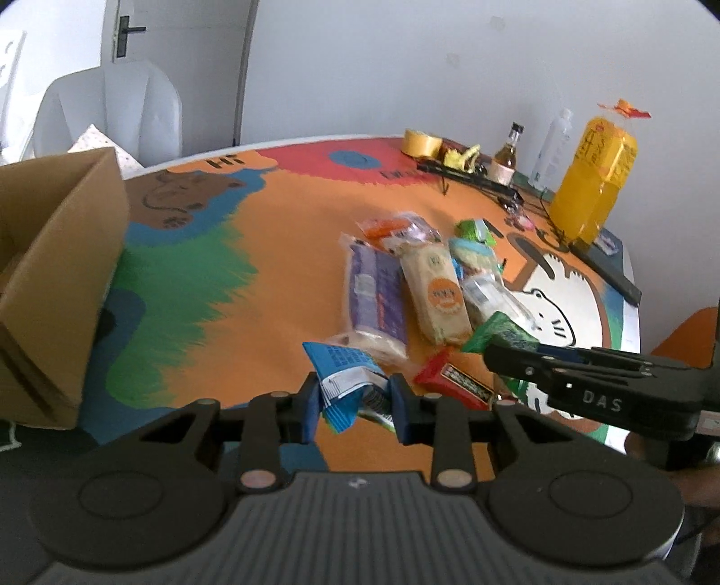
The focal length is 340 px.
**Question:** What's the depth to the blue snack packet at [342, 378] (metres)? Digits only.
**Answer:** 0.140

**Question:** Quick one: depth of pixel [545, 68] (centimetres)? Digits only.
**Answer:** 65.3

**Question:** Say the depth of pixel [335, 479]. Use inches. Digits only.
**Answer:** 2.4

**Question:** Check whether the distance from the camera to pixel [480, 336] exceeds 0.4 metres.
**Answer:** No.

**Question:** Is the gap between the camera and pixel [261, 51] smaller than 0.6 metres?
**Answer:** No.

